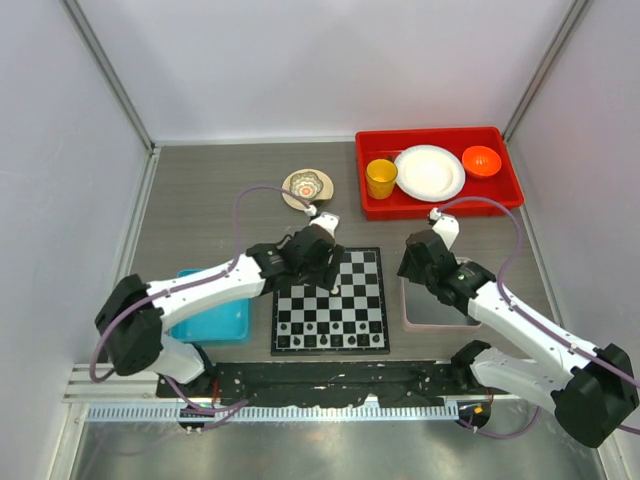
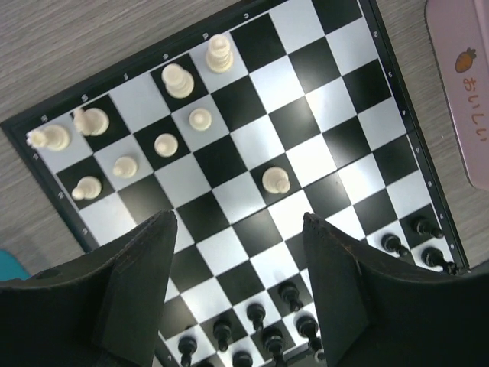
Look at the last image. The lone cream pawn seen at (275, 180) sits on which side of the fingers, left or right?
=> right
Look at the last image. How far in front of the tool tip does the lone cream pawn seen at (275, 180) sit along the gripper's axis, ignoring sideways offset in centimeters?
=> 6.7
